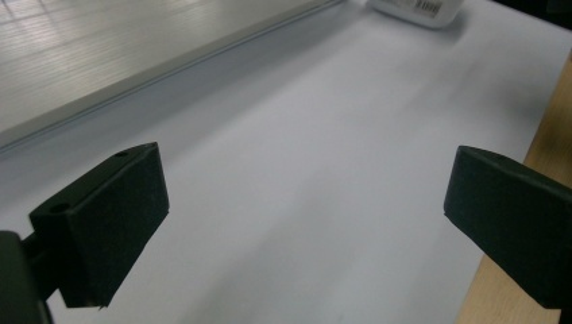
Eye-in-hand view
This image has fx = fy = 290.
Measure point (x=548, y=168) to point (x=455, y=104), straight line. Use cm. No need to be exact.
8 centimeters

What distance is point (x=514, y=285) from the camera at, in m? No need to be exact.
0.17 meters

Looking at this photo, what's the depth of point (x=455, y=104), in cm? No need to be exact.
26 centimeters

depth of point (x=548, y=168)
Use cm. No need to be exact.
22 centimeters

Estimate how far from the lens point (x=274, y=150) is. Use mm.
205 millimeters

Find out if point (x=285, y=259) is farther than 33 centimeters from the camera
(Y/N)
N

